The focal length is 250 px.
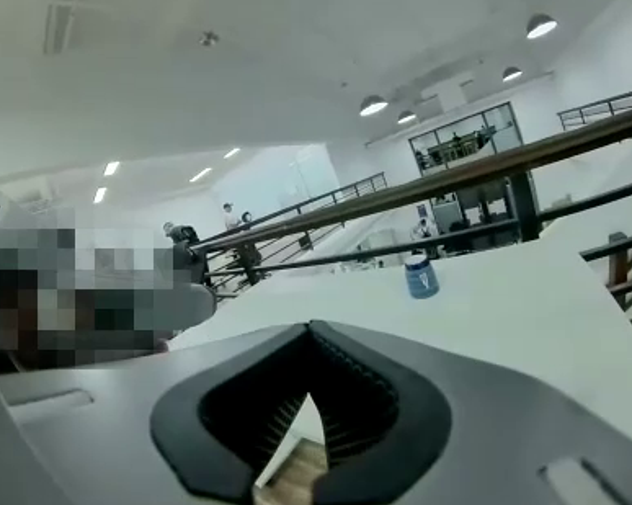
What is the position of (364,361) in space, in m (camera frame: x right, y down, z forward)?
(0.016, 0.037, 0.081)

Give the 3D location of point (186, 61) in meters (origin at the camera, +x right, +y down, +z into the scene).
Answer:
(-1.535, -2.166, 2.127)

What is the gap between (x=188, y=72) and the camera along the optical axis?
7.366 ft

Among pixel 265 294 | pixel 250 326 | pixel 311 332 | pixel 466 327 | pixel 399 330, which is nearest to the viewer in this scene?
pixel 311 332

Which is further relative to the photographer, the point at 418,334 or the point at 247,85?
the point at 247,85

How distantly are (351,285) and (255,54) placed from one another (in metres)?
3.35

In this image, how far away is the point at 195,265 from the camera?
162.9 cm

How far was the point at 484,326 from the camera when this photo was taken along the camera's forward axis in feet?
1.40

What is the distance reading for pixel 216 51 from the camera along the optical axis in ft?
7.34

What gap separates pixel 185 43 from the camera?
6.375 ft

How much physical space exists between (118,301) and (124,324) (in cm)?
1.5

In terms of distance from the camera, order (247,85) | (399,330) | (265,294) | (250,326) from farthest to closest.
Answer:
(247,85) → (265,294) → (250,326) → (399,330)

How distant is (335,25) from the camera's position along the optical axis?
8.642 feet

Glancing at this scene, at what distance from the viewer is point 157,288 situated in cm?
13.1

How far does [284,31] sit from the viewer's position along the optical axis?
2432mm

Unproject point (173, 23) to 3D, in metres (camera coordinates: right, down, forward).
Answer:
(-1.526, -2.321, 1.670)

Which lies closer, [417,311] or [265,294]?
[417,311]

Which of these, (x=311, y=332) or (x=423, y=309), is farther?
(x=423, y=309)

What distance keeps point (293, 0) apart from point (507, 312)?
3.58m

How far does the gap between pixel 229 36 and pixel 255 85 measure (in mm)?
864

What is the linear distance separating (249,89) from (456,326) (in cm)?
373.1

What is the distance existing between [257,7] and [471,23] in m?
4.03

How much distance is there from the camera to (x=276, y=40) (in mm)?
2506
